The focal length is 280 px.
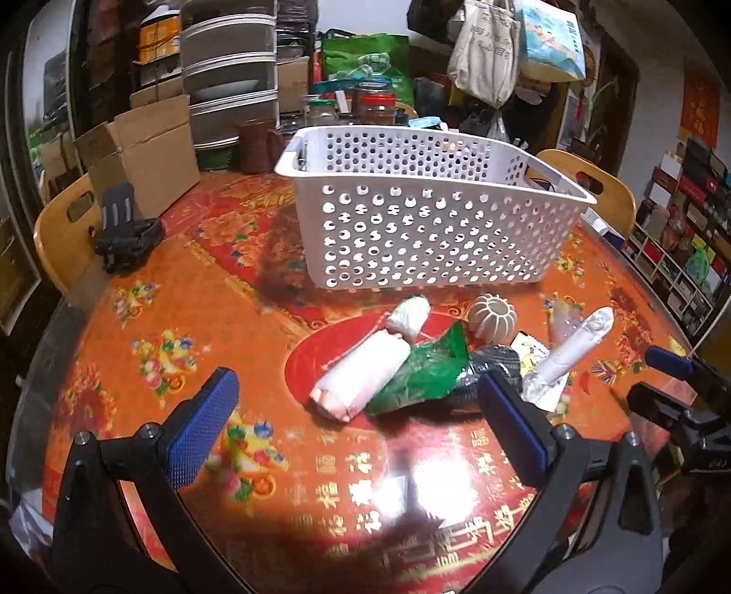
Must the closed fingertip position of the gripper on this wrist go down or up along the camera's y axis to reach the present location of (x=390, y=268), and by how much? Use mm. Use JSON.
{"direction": "up", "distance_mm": 52}

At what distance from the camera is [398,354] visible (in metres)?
0.19

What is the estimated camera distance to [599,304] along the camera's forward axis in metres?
0.27

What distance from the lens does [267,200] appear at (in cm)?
42.2

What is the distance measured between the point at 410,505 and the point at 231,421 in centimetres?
13.4

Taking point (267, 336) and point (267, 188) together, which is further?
point (267, 188)

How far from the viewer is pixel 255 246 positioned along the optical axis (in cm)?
32.6

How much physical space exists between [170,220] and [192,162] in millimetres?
164

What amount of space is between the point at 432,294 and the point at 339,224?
4.85 inches

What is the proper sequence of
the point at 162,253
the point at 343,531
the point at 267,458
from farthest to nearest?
the point at 162,253
the point at 267,458
the point at 343,531

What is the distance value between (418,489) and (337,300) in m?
0.18

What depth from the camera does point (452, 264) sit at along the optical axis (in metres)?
0.24

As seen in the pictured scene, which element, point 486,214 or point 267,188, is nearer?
point 486,214

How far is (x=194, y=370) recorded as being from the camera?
19.7 cm

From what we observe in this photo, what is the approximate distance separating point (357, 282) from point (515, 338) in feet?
0.51

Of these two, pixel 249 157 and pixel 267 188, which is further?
pixel 249 157

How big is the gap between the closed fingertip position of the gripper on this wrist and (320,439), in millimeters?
79

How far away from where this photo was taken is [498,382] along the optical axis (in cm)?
9.2

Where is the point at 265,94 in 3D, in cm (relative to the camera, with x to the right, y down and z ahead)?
(-21.1, -44.5, 50.6)

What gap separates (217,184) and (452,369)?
54.3 centimetres

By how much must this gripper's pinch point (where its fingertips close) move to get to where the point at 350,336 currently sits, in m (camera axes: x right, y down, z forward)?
(-0.006, 0.005, 0.103)

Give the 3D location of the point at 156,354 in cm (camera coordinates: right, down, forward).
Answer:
(-18.3, 6.0, 20.2)

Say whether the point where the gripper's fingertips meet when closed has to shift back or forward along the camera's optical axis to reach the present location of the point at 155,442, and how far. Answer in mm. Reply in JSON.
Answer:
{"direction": "back", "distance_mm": 75}

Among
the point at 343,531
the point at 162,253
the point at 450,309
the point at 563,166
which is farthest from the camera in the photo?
the point at 563,166

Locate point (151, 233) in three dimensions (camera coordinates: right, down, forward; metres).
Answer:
(-0.286, -0.077, 0.308)

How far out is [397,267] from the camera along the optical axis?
9.38 inches

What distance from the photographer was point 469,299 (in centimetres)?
26.9
